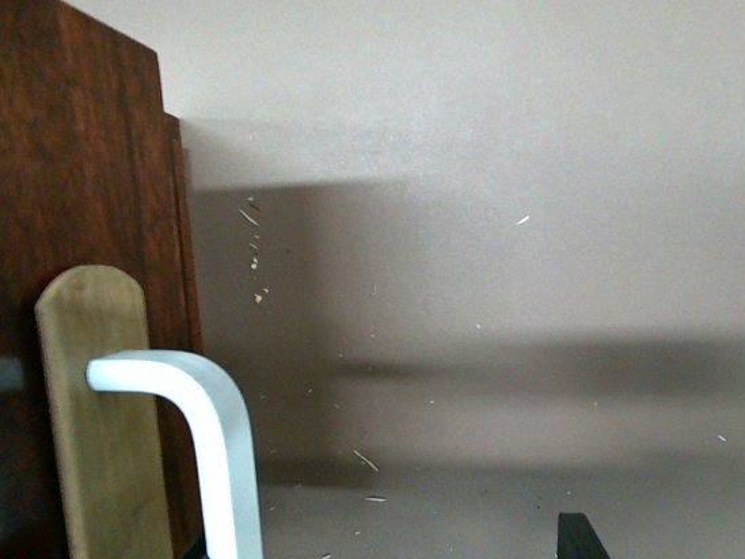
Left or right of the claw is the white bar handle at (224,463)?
left
